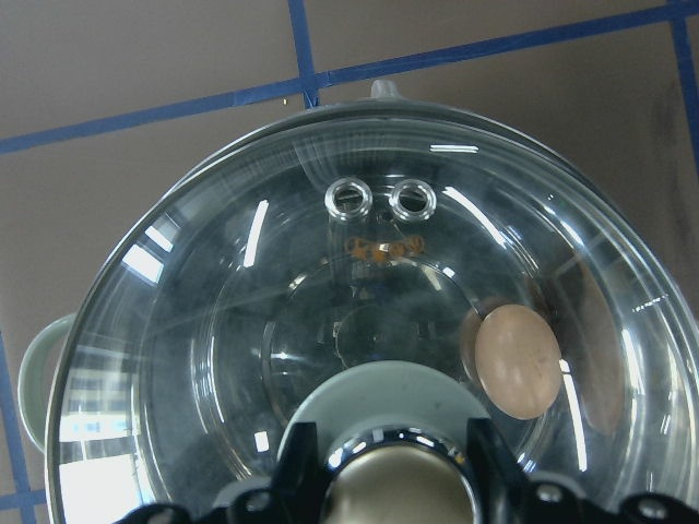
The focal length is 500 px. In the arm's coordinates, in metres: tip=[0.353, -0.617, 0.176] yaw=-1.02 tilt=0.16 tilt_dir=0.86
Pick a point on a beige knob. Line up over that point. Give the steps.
Beige knob: at (395, 485)
Where the gripper would land: (390, 448)
Gap right in the image ≈ 0.001 m
Gap up in the image ≈ 0.000 m
Image right, in the arm's axes = (cos(yaw), sin(yaw)) = (cos(-1.02), sin(-1.02)) = (0.523, -0.852)
Image up, in the arm's axes = (-sin(yaw), cos(yaw)) = (0.852, 0.523)
Move = gap right × image right + gap up × image up = 0.001 × (0.523, -0.852) + 0.000 × (0.852, 0.523) = (0.001, -0.001) m
New position = tip + move = (0.353, -0.617) + (0.001, -0.001) = (0.354, -0.618) m
Length of the move = √(0.001² + (-0.001)²) = 0.001 m
Lined up already (within 0.02 m)? 0.001 < 0.02, so yes
